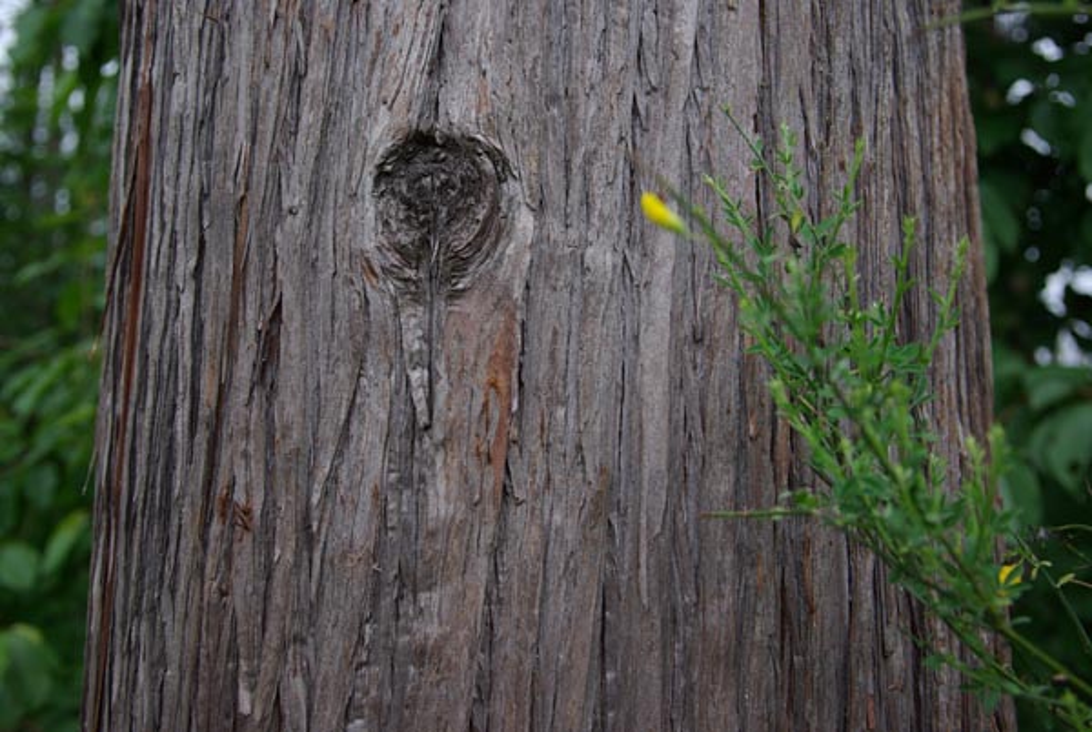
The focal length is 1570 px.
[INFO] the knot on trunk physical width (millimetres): 49
